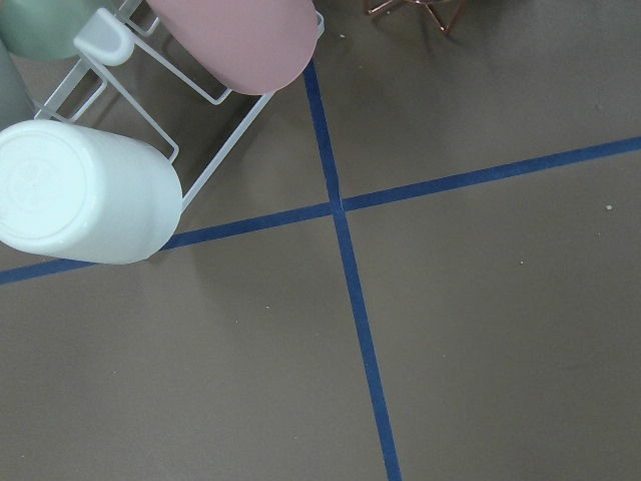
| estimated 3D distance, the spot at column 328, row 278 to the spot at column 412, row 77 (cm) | 16.5 |
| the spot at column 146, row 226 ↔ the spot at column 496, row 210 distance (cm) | 24.6 |
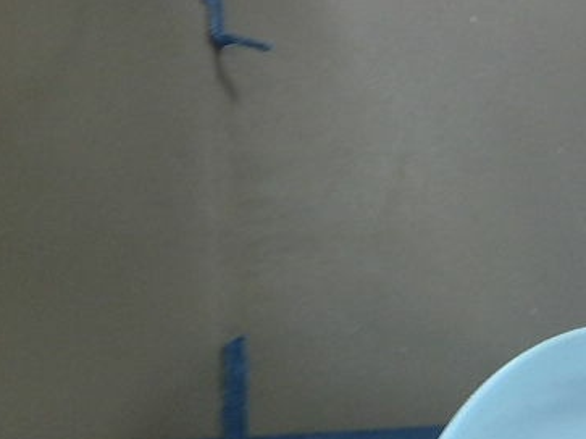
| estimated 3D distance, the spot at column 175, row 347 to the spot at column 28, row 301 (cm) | 5.0 |
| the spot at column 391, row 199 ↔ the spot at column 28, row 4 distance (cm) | 16.8 |
